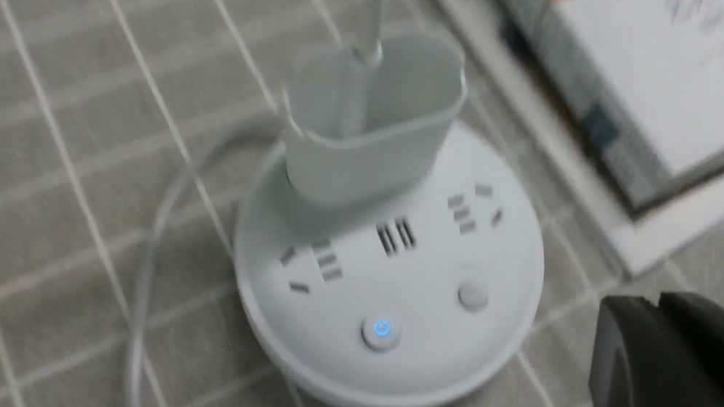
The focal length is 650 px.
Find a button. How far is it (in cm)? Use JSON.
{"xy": [380, 328], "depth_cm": 27.6}
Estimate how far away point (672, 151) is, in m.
0.32
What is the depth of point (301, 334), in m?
0.27
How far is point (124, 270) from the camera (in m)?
0.30
